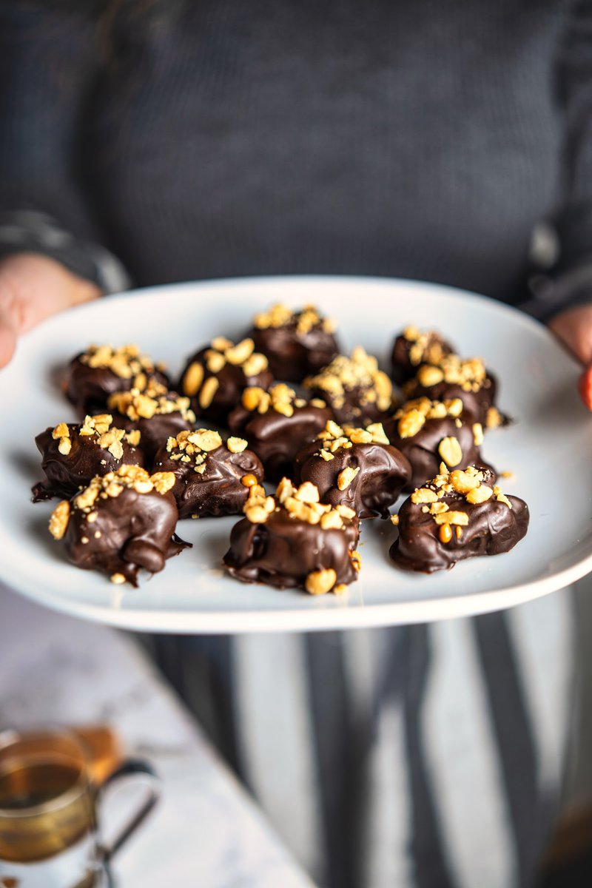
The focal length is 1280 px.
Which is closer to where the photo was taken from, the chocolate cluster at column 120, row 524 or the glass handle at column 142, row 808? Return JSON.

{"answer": "chocolate cluster"}

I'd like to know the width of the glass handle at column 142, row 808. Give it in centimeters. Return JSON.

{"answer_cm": 2.4}

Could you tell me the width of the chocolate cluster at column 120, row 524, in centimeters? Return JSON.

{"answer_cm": 4.2}

